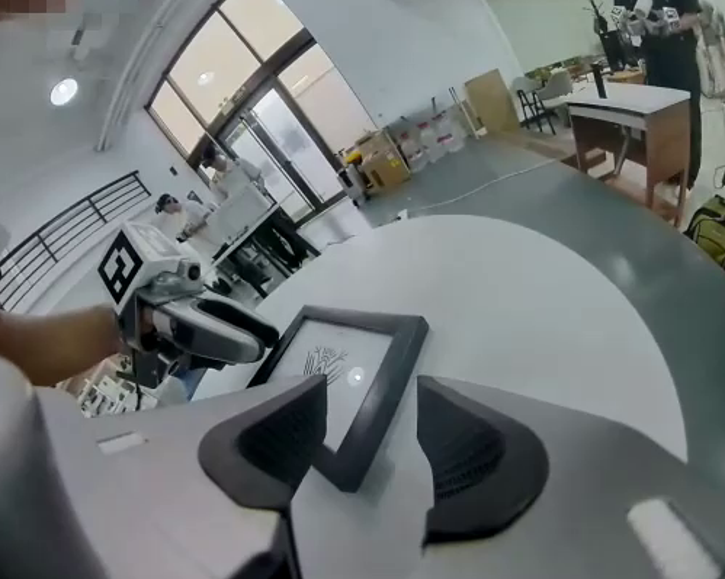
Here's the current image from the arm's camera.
Q1. Of the surface at 337,158 and the surface at 462,157, which is a longer way from the camera?
A1. The surface at 337,158

Q2. What is the depth value of the surface at 544,195, in feet?
A2. 3.3 feet

Q3. Quick check: how far is the surface at 337,158 from the surface at 378,216, in feet?
A3. 6.4 feet

Q4. 10 feet — is the surface at 490,160 closer than that to the camera? Answer yes or no.
A4. Yes

Q5. I need the actual distance from the surface at 462,157 to the surface at 269,121, not the on-screen one. Give it in feet.
A5. 10.6 feet

Q6. Find the distance between the surface at 269,121 and the camera. Give it in feet.
A6. 9.9 feet

Q7. How far away does the surface at 471,71 sit from the point where this was shot, in feet?
A7. 6.7 feet

